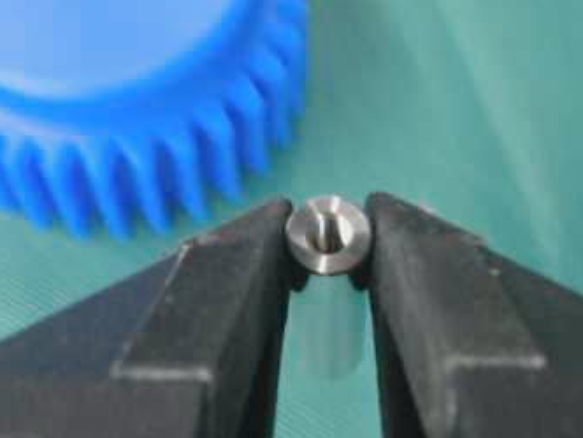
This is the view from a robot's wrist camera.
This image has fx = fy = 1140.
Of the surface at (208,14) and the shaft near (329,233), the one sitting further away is the surface at (208,14).
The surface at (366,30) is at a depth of 26.1 cm.
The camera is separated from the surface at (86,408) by 8.4 cm.
